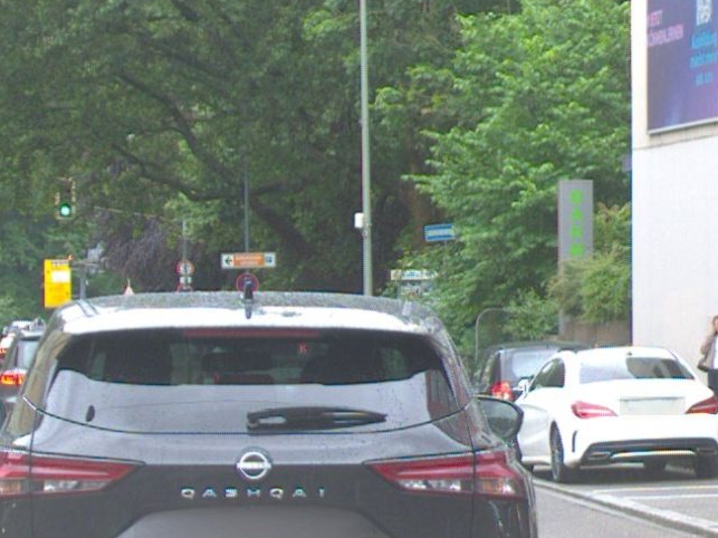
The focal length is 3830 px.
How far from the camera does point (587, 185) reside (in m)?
67.0

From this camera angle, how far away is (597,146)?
6757 cm

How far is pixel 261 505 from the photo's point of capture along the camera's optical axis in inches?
423

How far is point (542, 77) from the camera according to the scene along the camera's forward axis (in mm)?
68073

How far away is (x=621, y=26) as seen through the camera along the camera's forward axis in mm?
69815

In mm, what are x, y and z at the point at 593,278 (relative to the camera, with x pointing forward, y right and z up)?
(60913, 3735, -142)

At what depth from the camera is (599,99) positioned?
67753mm

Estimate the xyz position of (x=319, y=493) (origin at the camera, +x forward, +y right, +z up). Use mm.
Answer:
(10724, -111, -626)

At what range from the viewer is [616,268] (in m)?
59.0

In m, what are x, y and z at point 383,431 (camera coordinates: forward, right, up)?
(10.79, 0.07, -0.45)

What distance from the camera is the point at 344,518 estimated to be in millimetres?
10757

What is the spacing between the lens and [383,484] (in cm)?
1073
